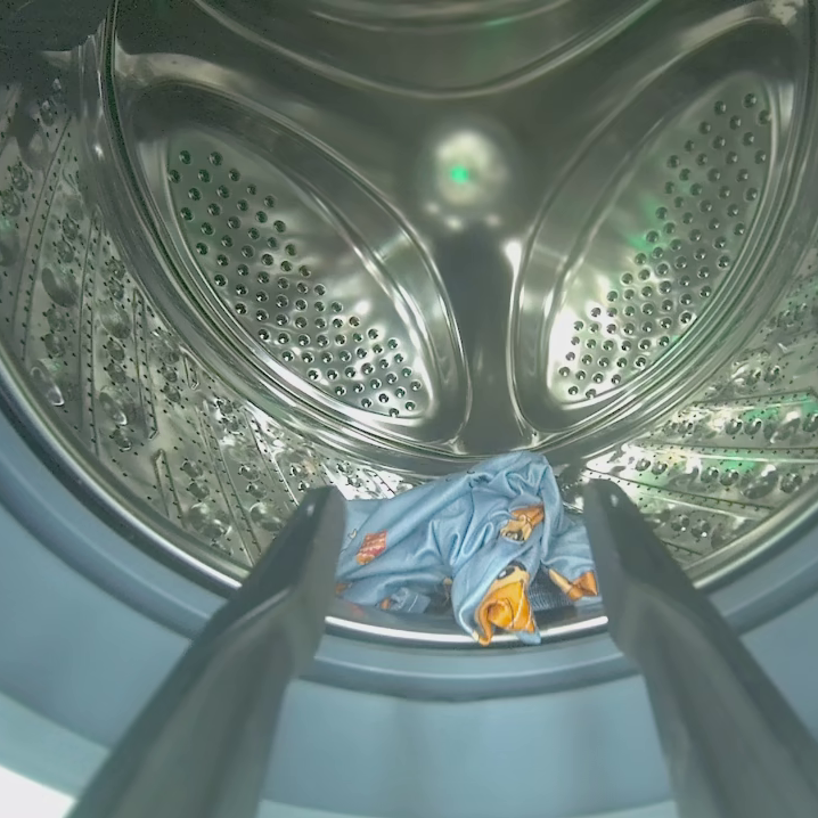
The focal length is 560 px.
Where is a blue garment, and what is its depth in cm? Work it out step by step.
Position in the image: (426, 539)
Opposite edges: (438, 480), (476, 609)
Size in pixels = √((476 − 438)² + (609 − 480)²) = 134 px
True size ≈ 6.8 cm
Distance = focal length × true size / size in pixels = 560 × 6.8 / 134 = 28.4 cm
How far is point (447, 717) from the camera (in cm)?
21.4
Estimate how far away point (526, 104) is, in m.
0.387
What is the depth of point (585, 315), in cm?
45.6
